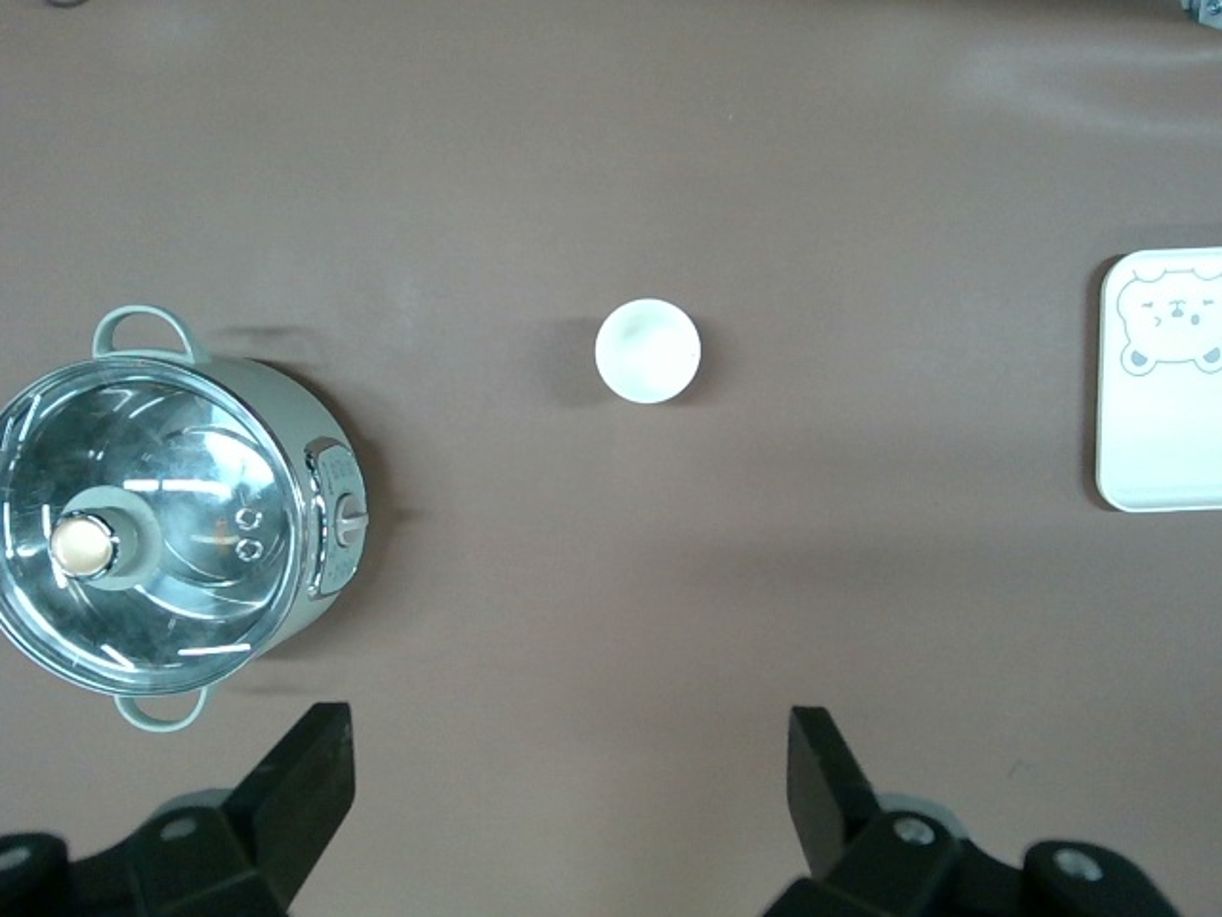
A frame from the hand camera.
Q1. What's the grasp width for the cup?
A1. 8.0 centimeters

Q2. What distance separates the cup from the camera?
A2. 57.2 centimeters

